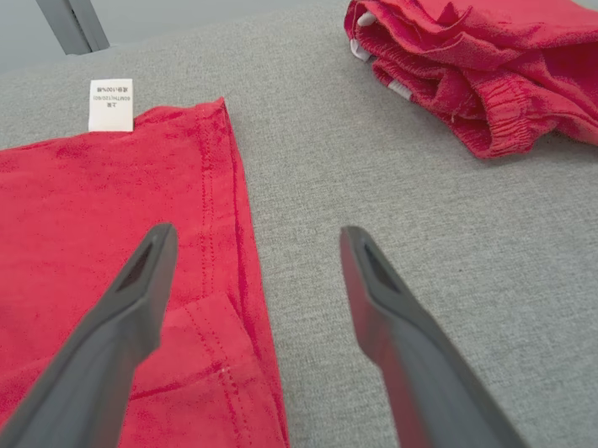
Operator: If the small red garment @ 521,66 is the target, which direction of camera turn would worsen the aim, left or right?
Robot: Left
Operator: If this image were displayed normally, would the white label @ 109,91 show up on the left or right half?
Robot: Left
